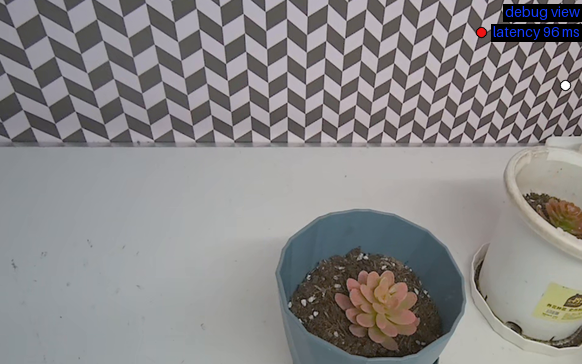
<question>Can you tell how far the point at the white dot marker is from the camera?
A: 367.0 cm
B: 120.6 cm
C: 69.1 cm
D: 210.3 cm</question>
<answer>C</answer>
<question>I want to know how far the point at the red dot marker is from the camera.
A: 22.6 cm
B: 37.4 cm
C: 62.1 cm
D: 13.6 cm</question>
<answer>C</answer>
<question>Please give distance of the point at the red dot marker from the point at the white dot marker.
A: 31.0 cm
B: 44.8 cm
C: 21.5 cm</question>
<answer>C</answer>
